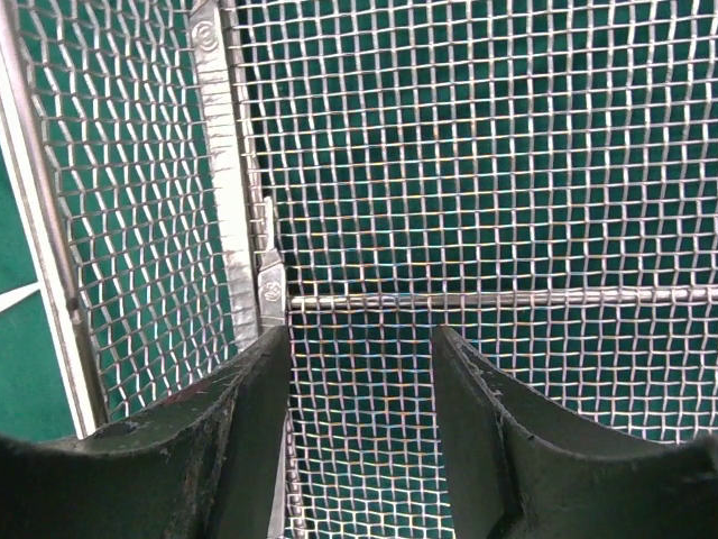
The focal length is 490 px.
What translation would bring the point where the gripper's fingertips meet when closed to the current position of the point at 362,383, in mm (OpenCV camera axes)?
(1, 16, 11)

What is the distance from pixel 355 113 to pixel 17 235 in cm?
12.7

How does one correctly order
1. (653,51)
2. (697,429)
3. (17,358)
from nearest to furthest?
(653,51) → (697,429) → (17,358)

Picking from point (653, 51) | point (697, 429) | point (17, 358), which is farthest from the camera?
point (17, 358)

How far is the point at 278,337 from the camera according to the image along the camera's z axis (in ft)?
0.437

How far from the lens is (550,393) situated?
0.496 feet

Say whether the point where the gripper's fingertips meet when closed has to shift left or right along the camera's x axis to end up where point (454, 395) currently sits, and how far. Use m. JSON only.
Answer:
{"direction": "right", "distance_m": 0.021}

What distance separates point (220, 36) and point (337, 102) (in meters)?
0.037

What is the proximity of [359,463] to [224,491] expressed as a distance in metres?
0.094

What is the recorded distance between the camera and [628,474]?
4.1 centimetres

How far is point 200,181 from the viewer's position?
0.492 feet

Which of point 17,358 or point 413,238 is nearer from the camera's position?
point 413,238

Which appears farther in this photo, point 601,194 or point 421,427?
point 421,427

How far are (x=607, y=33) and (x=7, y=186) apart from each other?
0.193m

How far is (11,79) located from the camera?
3.44 inches

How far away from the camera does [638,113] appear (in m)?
0.127

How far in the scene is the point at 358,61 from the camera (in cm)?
13.6

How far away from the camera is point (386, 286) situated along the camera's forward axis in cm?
15.2

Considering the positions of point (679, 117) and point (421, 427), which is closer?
point (679, 117)

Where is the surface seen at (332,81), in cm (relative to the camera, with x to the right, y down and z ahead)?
(-0.7, -5.4, 13.9)

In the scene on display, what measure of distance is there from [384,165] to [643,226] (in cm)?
7.5

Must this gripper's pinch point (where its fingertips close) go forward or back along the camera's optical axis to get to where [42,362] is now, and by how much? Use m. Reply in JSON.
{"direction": "forward", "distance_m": 0.036}

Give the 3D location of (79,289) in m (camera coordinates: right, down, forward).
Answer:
(-0.057, 0.004, 0.100)

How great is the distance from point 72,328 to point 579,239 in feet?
0.424

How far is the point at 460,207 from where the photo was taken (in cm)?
14.1

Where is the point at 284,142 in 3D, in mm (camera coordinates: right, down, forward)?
(-22, -38, 146)

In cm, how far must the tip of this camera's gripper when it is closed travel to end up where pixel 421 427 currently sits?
3.9
